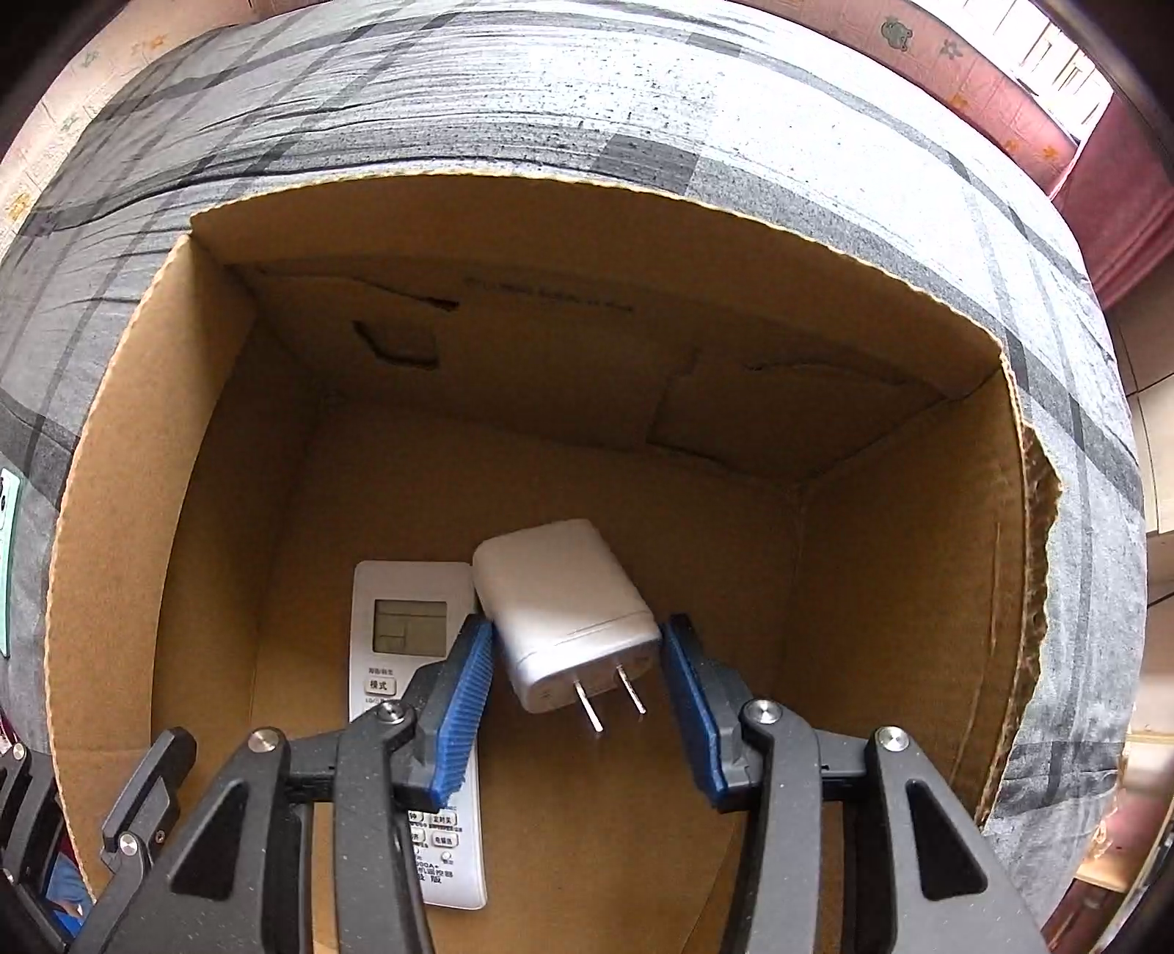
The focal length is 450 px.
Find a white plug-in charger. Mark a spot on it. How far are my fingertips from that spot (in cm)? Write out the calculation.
Where the fingertips would meet: at (583, 634), depth ≈ 12.9 cm
White plug-in charger: at (577, 630), depth ≈ 11.3 cm
Ahead = object depth - fingertip depth = 11.3 - 12.9 = -1.6 cm
Right of the fingertips ≈ -0.2 cm
Down from the fingertips ≈ -0.6 cm
Straight-line distance = √(ahead² + right² + down²) = √((-1.6)² + (-0.2)² + (-0.6)²) = 1.7 cm
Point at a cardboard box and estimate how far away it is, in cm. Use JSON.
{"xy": [348, 372], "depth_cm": 14.7}
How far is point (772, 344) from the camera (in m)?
0.09
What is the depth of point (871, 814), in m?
0.05
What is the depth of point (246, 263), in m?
0.09
